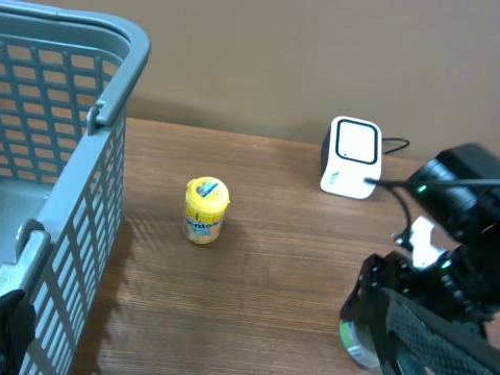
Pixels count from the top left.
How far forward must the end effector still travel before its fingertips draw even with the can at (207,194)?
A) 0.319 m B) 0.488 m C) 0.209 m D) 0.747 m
A
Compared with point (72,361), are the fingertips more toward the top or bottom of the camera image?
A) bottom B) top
B
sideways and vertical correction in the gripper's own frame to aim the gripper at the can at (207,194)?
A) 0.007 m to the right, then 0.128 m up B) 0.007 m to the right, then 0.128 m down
B
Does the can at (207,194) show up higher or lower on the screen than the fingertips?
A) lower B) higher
B
